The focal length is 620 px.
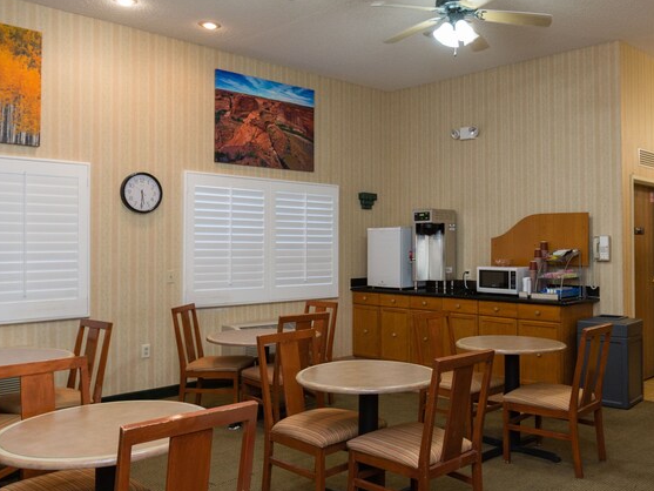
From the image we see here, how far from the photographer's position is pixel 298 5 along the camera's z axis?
517 centimetres

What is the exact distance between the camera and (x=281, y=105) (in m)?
6.99

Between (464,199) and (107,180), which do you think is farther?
(464,199)

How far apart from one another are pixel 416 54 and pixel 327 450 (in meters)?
4.42

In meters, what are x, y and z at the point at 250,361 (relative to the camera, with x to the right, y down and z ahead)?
(-0.63, 0.99, 5.46)

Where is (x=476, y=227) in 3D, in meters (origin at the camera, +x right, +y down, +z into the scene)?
(1.75, -0.21, 7.01)

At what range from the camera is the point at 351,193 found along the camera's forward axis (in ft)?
25.2

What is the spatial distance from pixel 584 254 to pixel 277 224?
3278 mm

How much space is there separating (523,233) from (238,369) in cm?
329

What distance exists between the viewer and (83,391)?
316 cm

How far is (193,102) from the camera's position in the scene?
20.9ft

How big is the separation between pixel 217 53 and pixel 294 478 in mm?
4363

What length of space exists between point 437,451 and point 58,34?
4702mm

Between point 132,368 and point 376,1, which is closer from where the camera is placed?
point 376,1

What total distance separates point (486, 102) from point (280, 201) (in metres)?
2.60

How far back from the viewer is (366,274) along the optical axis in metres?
7.76

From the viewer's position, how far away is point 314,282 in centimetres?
723

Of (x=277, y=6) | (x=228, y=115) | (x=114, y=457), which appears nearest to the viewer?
(x=114, y=457)

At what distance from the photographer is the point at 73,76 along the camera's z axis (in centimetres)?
564

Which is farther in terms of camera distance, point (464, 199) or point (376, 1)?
point (464, 199)

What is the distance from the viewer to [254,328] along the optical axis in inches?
245

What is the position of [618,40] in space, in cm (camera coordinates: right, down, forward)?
(281, -198, 560)

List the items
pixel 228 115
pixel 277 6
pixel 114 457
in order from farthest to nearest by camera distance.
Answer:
pixel 228 115
pixel 277 6
pixel 114 457
